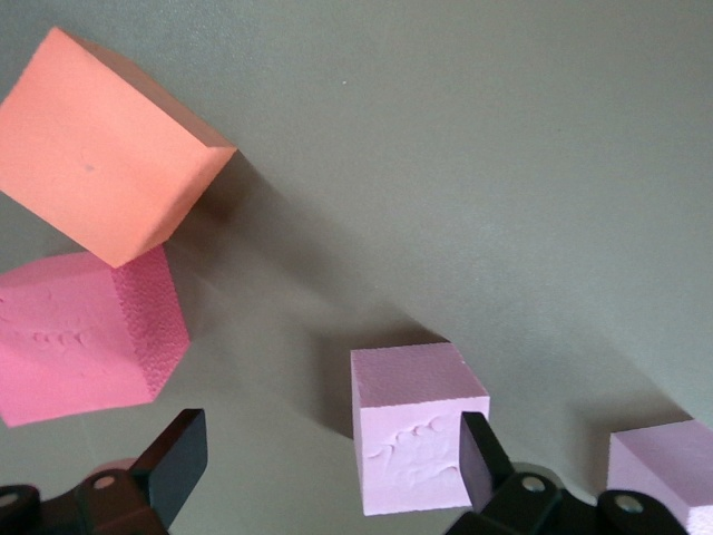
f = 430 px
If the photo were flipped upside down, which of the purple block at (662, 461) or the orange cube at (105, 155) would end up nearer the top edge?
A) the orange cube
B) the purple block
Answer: B
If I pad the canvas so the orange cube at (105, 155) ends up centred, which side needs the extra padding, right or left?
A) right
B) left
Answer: B
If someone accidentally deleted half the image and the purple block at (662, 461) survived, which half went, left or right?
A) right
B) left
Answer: B
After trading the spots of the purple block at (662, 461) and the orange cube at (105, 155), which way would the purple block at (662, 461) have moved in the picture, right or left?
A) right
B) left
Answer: B
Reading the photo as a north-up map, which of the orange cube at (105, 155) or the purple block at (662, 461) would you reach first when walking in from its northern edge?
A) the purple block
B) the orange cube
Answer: B
